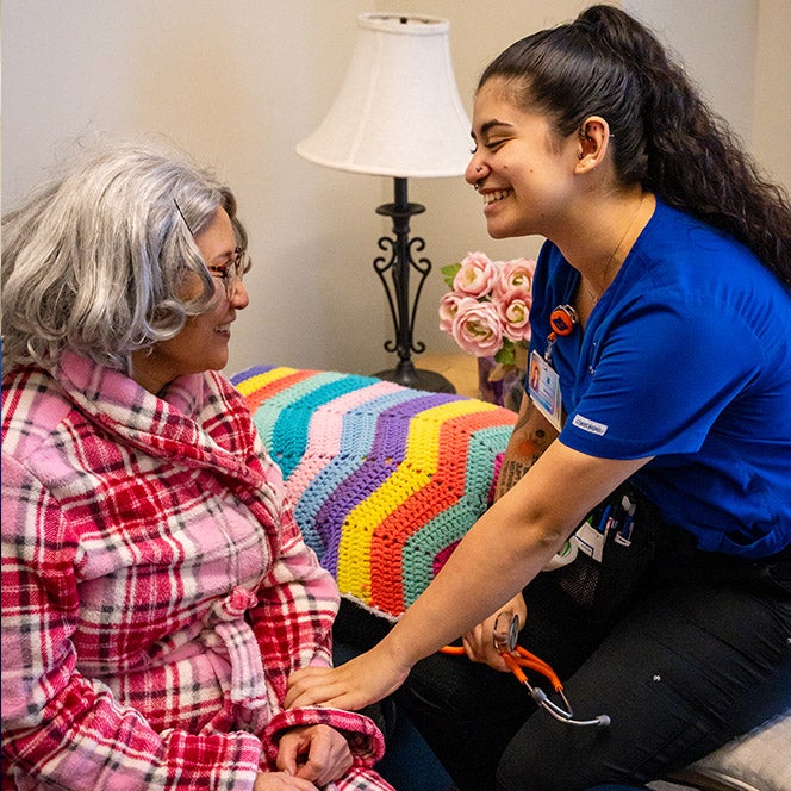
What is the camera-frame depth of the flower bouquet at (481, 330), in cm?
209.4
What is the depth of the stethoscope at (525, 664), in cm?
152.1
